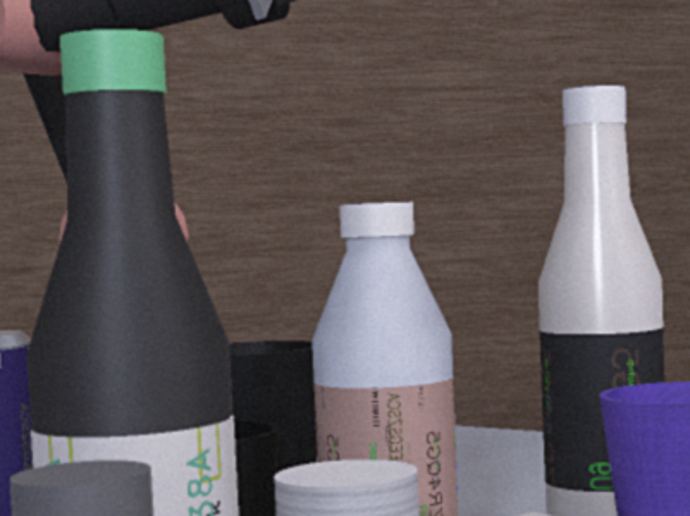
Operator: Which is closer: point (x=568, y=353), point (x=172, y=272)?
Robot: Point (x=172, y=272)
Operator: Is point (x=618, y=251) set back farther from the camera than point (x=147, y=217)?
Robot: Yes
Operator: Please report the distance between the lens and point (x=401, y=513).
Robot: 43.9 cm
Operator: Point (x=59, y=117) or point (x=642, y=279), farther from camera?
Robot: Point (x=59, y=117)
